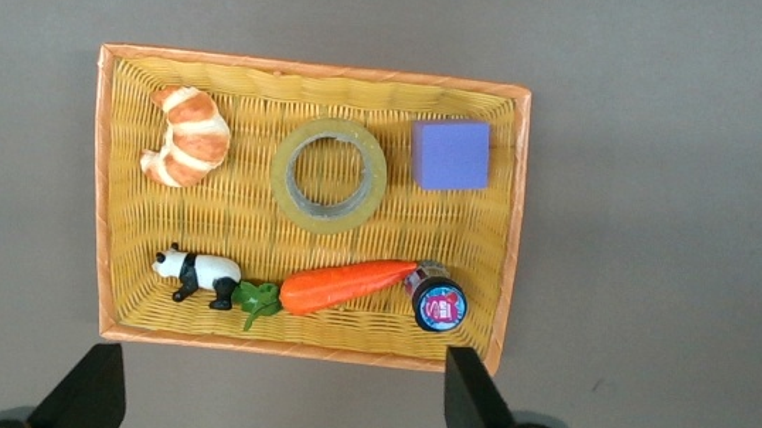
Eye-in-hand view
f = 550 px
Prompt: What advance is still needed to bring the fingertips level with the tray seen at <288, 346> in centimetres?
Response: 36.2 centimetres.

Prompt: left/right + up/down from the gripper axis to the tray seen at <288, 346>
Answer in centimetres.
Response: Left 2.0 centimetres; down 14.1 centimetres.

